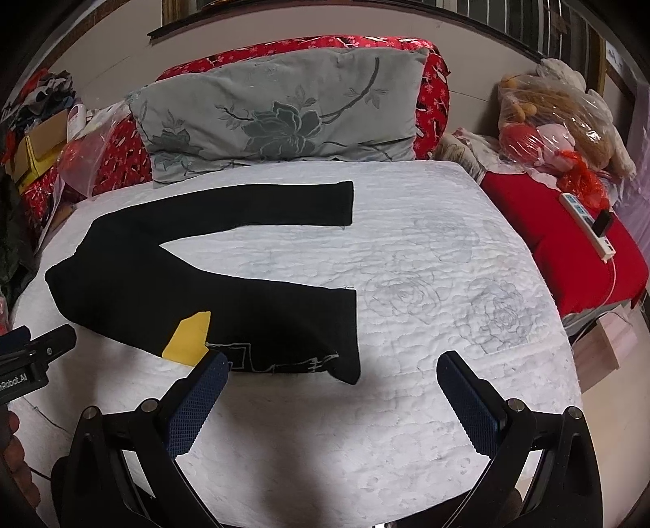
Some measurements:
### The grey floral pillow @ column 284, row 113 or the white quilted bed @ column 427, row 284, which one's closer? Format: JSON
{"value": "white quilted bed"}

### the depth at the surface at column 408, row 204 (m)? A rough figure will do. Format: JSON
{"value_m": 0.38}

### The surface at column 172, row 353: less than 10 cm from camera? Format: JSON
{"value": false}

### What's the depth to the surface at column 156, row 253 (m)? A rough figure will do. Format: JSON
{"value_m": 0.29}

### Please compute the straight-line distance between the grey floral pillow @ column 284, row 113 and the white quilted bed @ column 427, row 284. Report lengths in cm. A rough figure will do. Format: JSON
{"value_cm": 40}

